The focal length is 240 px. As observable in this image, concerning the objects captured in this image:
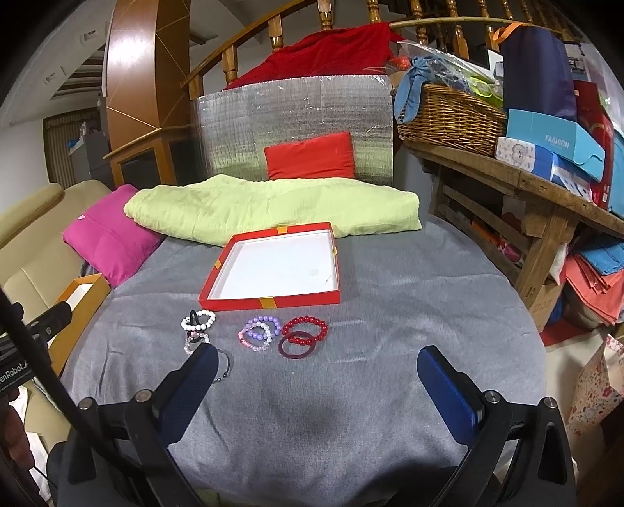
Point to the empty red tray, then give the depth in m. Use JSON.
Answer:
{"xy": [269, 302], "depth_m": 0.407}

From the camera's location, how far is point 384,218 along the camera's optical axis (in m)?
0.60

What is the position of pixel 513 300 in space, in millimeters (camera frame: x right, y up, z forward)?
(425, -54, 384)

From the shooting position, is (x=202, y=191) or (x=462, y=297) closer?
(x=462, y=297)

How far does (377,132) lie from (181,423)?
1186 millimetres

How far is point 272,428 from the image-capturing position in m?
0.25

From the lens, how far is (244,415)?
0.26m

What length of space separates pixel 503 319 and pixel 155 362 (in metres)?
0.63

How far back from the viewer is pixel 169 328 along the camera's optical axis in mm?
384

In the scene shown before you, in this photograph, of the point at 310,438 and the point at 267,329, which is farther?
the point at 267,329

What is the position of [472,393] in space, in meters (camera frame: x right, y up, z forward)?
(0.057, -0.043, 0.066)

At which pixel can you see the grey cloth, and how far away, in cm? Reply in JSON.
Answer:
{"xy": [312, 409], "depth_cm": 26.5}

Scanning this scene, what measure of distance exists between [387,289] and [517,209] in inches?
26.25

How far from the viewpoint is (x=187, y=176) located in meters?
1.04

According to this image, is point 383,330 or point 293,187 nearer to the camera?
point 383,330

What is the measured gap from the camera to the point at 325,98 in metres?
0.89

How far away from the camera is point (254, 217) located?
2.073ft

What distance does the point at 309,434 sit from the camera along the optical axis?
23.9 cm

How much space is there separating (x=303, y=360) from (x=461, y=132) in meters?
0.80
